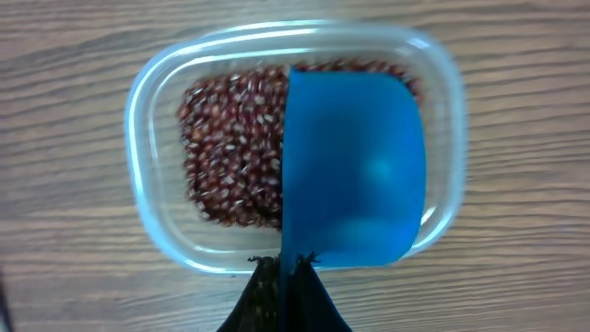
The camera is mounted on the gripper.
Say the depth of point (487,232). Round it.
Around 0.23 metres

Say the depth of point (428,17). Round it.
Around 0.20 metres

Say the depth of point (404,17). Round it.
Around 0.20 metres

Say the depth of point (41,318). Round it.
Around 0.23 metres

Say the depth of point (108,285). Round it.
Around 0.23 metres

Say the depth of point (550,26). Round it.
Around 0.20 metres

